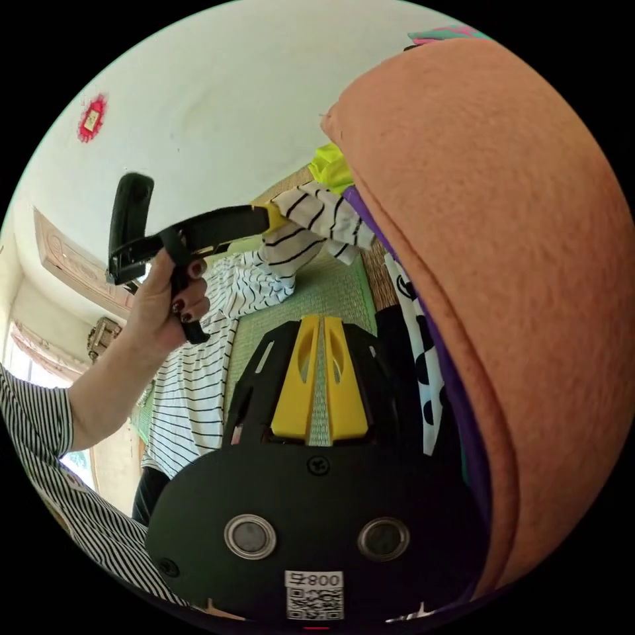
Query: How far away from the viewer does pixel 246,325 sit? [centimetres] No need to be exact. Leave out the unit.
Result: 34
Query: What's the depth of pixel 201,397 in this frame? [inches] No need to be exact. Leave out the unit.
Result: 13
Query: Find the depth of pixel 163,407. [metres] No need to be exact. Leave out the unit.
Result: 0.41
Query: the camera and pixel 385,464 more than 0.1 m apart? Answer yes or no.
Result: No.
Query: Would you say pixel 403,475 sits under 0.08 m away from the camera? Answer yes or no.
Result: Yes.
